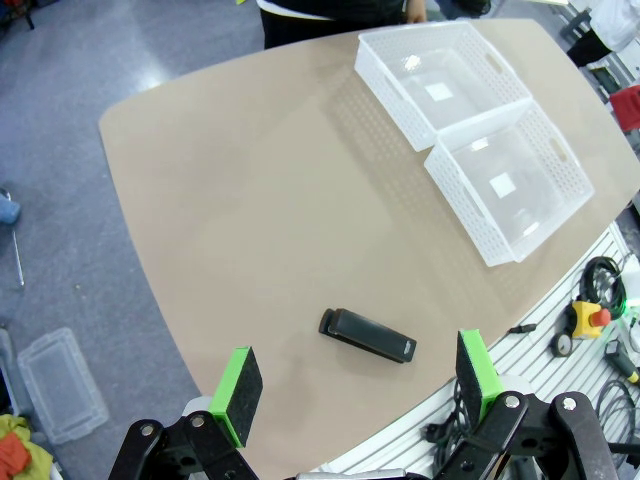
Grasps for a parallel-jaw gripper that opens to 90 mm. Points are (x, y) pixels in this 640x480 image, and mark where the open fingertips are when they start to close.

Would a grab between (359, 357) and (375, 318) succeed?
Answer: Yes

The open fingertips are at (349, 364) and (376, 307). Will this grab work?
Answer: Yes

